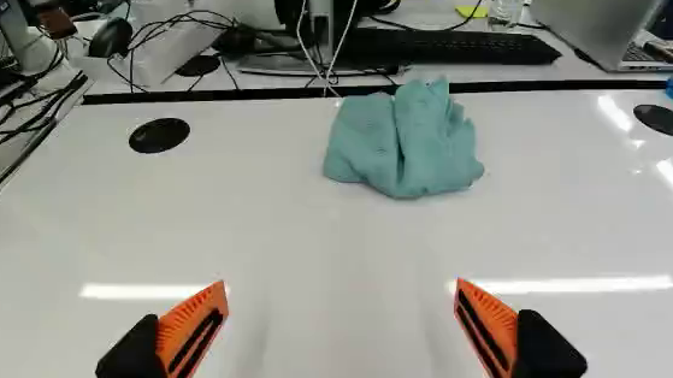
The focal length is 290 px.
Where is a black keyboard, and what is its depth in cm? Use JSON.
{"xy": [367, 45], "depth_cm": 54.4}
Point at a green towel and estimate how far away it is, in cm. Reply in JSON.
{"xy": [407, 142], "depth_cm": 38.4}
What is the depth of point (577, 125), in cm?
45.4
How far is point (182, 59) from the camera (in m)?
0.561
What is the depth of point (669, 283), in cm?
29.0
